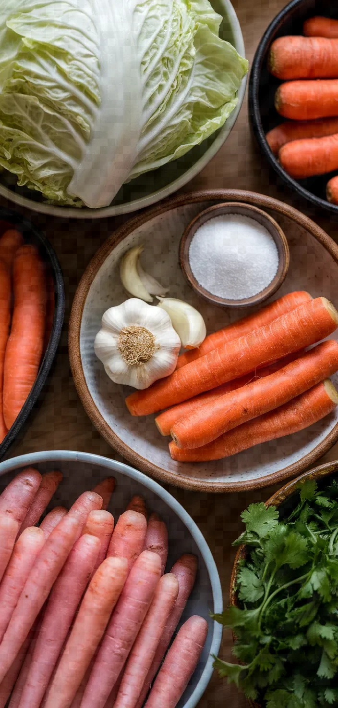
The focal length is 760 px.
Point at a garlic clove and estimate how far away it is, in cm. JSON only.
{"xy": [133, 274], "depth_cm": 52.0}
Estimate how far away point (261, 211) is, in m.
0.503
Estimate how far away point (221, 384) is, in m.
0.527
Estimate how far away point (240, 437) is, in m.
0.513
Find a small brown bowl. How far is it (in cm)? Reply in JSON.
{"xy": [245, 213], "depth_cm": 51.1}
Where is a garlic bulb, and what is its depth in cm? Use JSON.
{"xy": [136, 343], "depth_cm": 49.5}
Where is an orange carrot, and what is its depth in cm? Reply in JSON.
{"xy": [215, 394], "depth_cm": 53.2}
